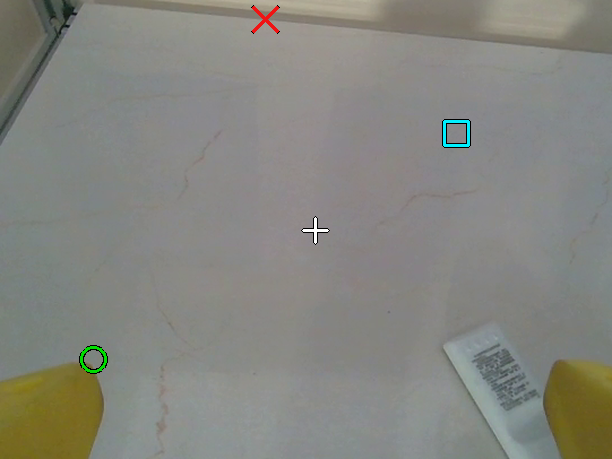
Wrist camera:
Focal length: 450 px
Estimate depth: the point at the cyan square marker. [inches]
19.0 inches
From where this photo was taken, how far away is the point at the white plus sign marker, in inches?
15.6 inches
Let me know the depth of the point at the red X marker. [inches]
23.0 inches
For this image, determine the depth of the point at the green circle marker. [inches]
12.6 inches
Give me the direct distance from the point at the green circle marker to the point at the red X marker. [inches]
18.4 inches
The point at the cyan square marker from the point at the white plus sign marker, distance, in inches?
8.3 inches
